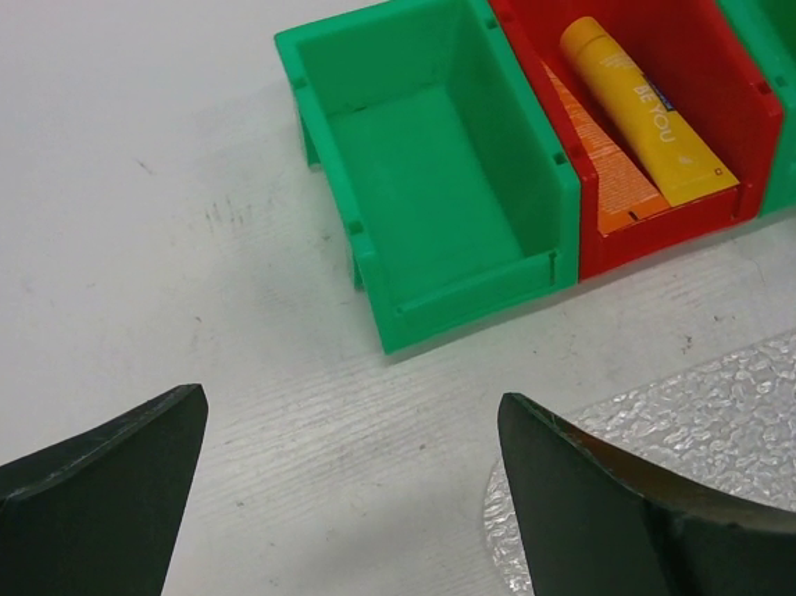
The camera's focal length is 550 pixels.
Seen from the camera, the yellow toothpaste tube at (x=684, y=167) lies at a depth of 32 centimetres.
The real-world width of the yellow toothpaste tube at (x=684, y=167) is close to 3 centimetres.
